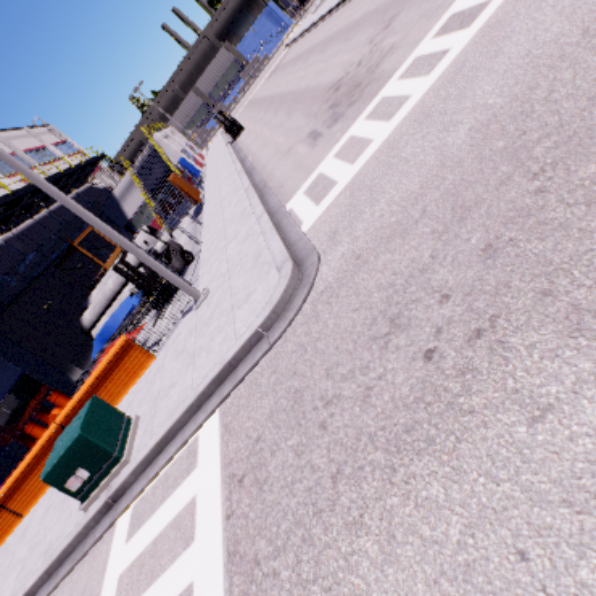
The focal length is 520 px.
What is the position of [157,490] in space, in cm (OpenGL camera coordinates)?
(-231, -312, -805)

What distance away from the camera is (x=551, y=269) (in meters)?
4.40

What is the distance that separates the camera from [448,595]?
3.26m

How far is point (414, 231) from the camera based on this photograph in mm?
6683

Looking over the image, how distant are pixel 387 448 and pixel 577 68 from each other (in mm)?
4688

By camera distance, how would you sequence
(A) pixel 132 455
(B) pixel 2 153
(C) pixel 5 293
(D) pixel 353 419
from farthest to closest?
(C) pixel 5 293 > (B) pixel 2 153 > (A) pixel 132 455 > (D) pixel 353 419

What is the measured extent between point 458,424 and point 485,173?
3316mm

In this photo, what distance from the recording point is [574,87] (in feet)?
19.3

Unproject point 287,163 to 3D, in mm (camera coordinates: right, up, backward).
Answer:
(-421, 4169, -16262)

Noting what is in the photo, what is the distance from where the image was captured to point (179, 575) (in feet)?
19.2

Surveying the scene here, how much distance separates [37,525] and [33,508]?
7.09 feet

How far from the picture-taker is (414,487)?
158 inches

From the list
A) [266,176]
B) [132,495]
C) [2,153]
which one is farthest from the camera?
[266,176]

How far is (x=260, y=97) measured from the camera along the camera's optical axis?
45167 mm

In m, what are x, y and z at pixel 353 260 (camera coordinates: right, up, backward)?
(0.76, 0.53, -7.61)

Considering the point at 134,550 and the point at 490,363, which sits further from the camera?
the point at 134,550

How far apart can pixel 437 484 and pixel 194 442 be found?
16.7 feet

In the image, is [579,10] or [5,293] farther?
[5,293]

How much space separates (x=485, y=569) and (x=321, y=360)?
349cm

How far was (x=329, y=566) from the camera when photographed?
417 cm

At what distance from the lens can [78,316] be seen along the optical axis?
2600 cm

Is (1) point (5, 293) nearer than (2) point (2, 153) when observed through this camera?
No

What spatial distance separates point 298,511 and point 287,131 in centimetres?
1766
